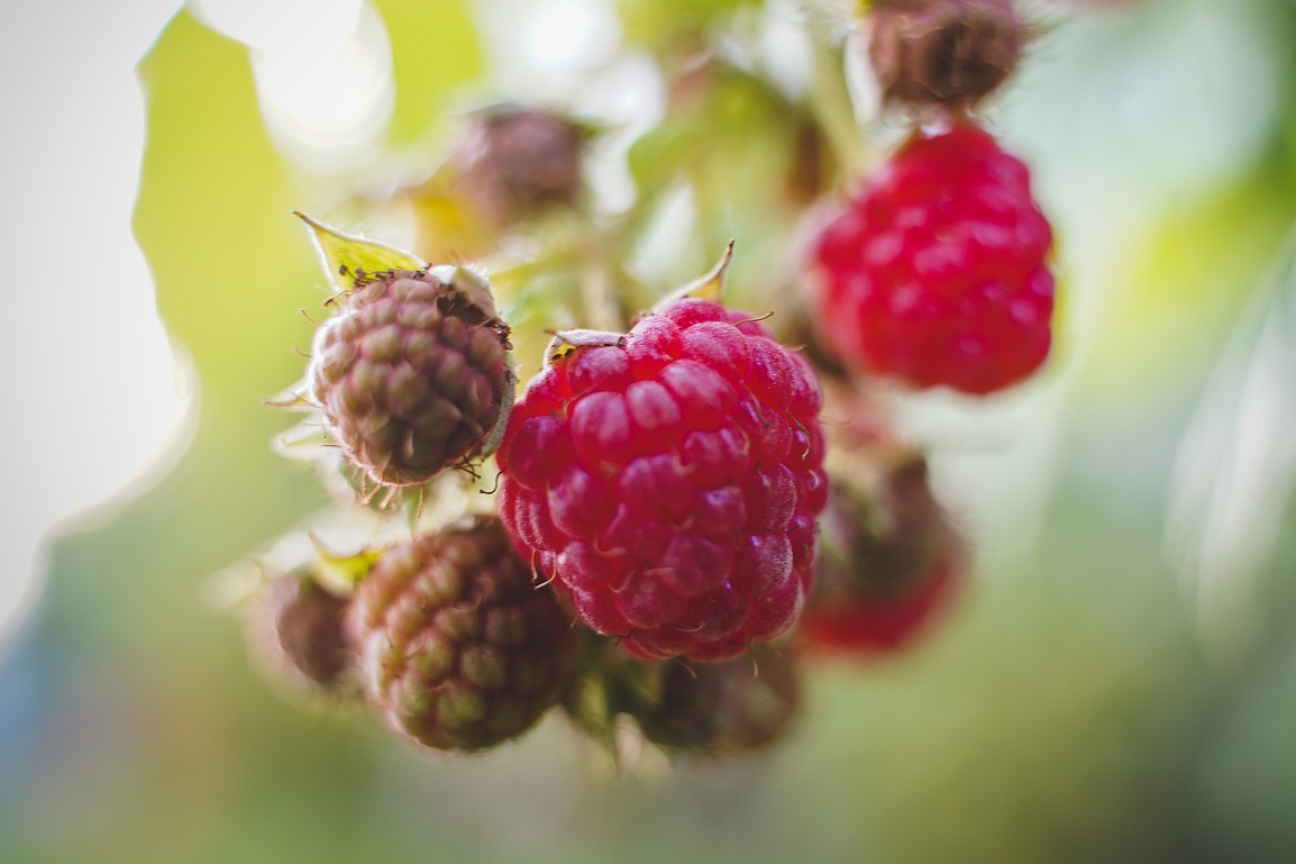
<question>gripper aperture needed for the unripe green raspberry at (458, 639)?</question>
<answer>1.4 cm</answer>
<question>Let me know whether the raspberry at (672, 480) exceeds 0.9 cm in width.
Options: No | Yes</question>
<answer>Yes</answer>
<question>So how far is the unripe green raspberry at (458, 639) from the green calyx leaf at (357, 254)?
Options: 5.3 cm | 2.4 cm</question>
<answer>2.4 cm</answer>
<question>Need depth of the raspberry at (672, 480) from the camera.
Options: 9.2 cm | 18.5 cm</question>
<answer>9.2 cm</answer>
